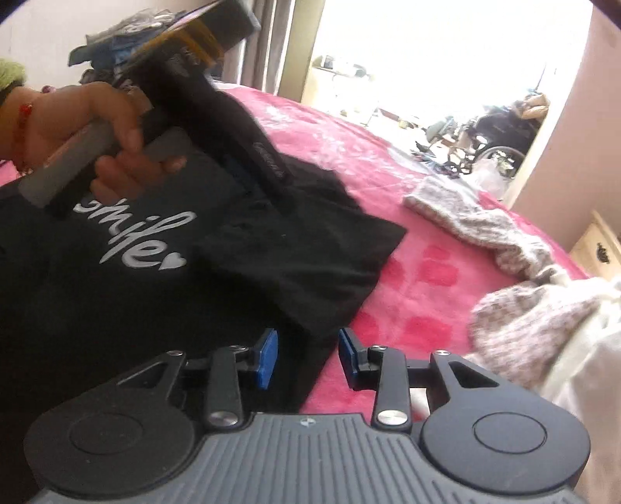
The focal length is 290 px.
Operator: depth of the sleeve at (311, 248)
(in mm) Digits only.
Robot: 255
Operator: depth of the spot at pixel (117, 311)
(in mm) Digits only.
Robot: 164
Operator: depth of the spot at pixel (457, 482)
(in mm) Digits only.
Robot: 35
